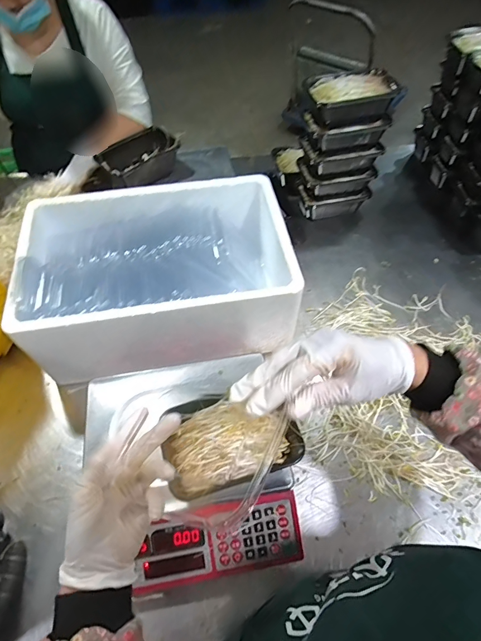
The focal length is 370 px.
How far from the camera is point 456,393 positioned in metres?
0.317

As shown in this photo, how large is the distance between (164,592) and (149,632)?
0.048 meters

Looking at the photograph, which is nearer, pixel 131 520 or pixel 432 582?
pixel 432 582

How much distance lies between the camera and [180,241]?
711 millimetres

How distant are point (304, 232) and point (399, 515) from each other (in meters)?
0.657

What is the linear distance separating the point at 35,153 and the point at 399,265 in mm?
1016

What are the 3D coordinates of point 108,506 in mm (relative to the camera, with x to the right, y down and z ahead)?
(-119, 167, 332)

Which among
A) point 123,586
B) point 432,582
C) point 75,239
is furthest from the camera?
point 75,239

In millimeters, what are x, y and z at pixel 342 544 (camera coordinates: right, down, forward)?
(156, 345, 568)

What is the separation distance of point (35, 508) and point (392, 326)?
749 mm

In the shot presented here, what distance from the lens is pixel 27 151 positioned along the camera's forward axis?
1031mm

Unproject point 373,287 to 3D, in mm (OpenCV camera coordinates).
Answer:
(307, -77, 852)

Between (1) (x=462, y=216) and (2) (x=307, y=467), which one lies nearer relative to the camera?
(2) (x=307, y=467)

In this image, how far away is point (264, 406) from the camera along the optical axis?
295 millimetres

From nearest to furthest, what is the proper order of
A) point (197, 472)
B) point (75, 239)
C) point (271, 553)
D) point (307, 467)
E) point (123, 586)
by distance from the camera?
1. point (123, 586)
2. point (197, 472)
3. point (271, 553)
4. point (307, 467)
5. point (75, 239)

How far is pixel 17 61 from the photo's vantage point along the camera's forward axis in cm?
88.2

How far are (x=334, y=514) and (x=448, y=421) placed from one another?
352 millimetres

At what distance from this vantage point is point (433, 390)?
13.51 inches

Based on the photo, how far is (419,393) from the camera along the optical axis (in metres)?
0.351

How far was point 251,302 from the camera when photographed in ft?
2.018

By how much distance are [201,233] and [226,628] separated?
0.628 m

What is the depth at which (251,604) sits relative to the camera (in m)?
0.528

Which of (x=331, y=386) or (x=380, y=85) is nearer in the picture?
(x=331, y=386)
